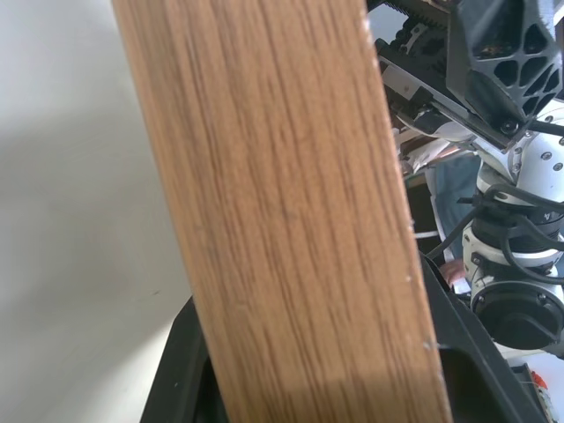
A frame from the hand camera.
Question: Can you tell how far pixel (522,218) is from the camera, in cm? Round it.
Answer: The z-distance from the camera to pixel (522,218) is 25 centimeters.

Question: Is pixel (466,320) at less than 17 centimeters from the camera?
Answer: yes

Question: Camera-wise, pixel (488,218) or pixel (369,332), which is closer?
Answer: Between pixel (369,332) and pixel (488,218), the nearer to the camera turns out to be pixel (369,332).

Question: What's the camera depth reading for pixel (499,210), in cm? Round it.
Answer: In this image, the depth of pixel (499,210) is roughly 26 centimeters.

